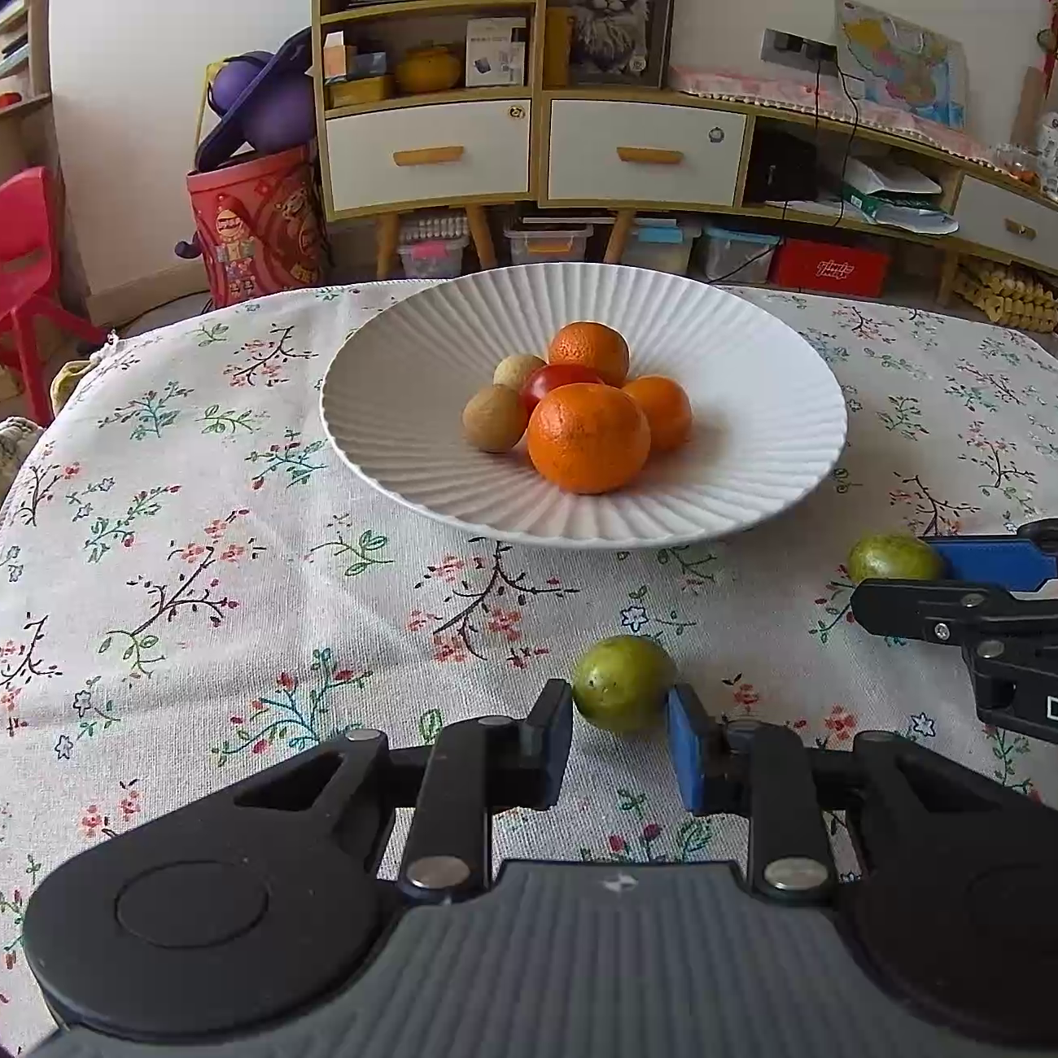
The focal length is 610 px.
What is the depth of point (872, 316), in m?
0.412
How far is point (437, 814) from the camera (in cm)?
7.3
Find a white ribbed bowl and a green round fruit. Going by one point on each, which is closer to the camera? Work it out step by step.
White ribbed bowl: at (400, 383), depth ≈ 23.5 cm
Green round fruit: at (626, 677), depth ≈ 14.9 cm
Comparison: 14.9 < 23.5
Answer: green round fruit
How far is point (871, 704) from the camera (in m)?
0.181
